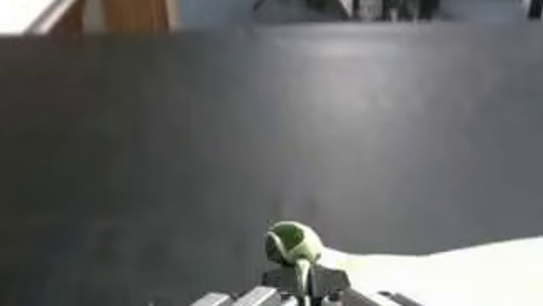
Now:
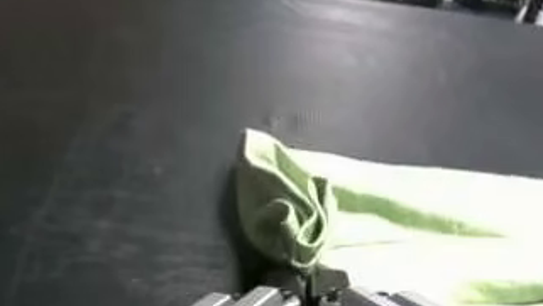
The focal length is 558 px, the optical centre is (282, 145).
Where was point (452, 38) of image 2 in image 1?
[464, 53]
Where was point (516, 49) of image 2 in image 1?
out of view
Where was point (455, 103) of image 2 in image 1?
[490, 140]
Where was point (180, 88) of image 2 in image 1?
[174, 181]
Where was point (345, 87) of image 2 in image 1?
[361, 142]
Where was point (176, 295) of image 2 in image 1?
out of view
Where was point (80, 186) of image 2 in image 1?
out of view
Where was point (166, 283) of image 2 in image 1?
out of view
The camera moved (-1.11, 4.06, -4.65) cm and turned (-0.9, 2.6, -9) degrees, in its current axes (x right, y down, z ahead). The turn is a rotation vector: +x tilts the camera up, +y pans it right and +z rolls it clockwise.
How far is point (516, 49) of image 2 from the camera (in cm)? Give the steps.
Match in image 1: out of view, so can't triangulate
Estimated depth ≈ 52.8 cm
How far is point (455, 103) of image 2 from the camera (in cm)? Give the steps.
Match in image 1: (490, 140)
Lens distortion: small
With the camera's turn undone = (490, 140) rotated by (0.9, -2.6, 9) degrees = (461, 162)
Shift in y = 162 - 103 = 59 px
Pixels from centre = 162 - 145 = 17 px
Depth = (focal length × move down - pixels from centre × move ahead) / shift = (558 × 4.06 - 17 × (-4.65)) / 59 = (2265.48 - (-79.05)) / 59 = 2344.53 / 59 = 39.7 cm
